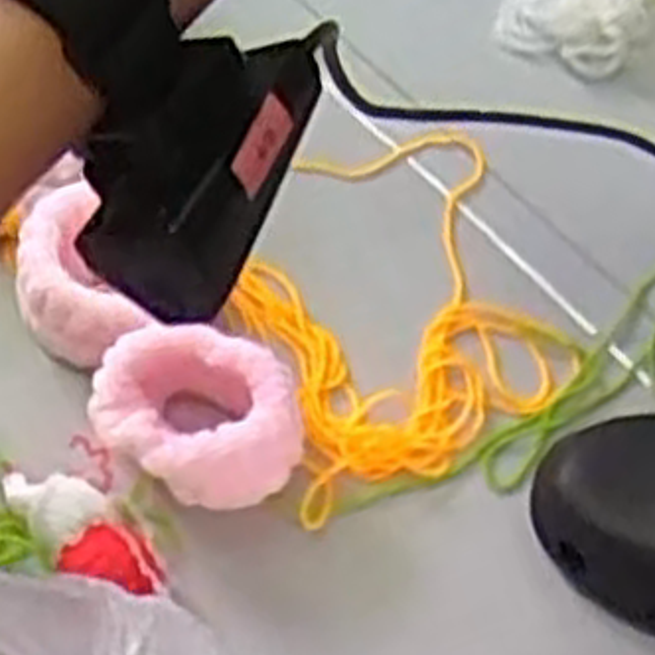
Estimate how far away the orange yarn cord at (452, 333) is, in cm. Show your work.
Endpoints: (311, 161), (445, 475)
Real span ≈ 14.7 cm
Span in pixels = √((445 - 311)² + (475 - 161)²) = 341 px
Focal length ≈ 1420 px
Depth = focal length · real span / span in pixels = 1420 · 14.7 / 341 = 61.2 cm
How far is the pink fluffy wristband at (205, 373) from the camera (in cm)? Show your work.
Endpoints: (87, 417), (302, 417)
Real span ≈ 8.2 cm
Span in pixels = 302 - 87 = 215 px
Depth = focal length · real span / span in pixels = 1420 · 8.2 / 215 = 54.2 cm
